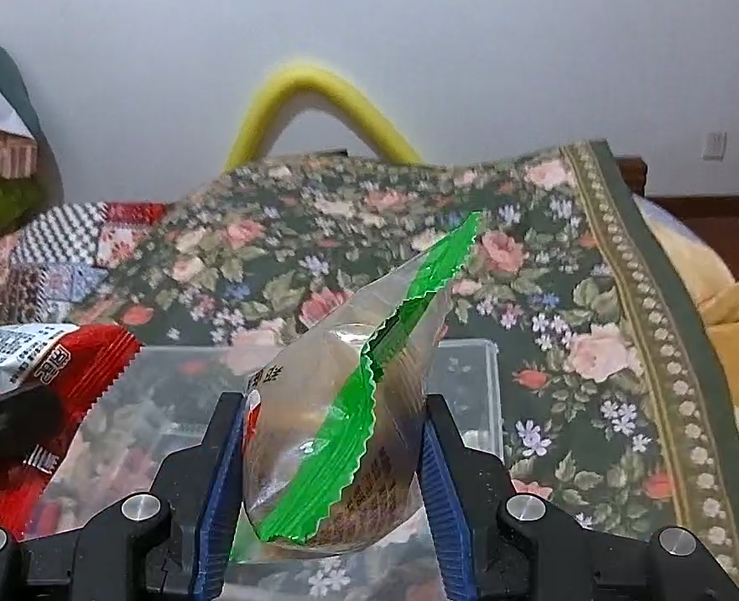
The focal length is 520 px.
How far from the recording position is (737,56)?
1143 millimetres

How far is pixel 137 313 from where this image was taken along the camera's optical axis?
0.440 meters

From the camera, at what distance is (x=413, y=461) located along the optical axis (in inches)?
4.30

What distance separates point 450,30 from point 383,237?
3.160 feet

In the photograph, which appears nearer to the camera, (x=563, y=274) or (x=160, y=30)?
(x=563, y=274)

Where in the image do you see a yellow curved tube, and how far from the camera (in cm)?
(308,80), 129.9 cm

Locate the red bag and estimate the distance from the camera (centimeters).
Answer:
(7, 375), 13.4 centimeters

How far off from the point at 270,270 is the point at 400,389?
36.1 cm

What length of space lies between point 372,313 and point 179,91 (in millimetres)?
1468

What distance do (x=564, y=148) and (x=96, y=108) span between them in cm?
139.5

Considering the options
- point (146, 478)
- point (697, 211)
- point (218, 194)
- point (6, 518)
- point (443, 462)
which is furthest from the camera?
point (697, 211)

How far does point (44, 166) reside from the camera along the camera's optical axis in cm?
147.4

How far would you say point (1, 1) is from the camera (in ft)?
3.685

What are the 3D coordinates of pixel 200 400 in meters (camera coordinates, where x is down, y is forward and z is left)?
(0.072, 0.351, 0.120)

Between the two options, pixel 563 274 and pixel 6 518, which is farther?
pixel 563 274

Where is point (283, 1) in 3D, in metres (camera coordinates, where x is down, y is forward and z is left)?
(-0.781, 1.182, 0.211)

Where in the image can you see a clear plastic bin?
(469,400)

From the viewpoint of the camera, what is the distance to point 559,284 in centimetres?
41.7

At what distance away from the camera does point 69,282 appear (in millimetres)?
846

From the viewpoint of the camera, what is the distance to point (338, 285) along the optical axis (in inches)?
17.63
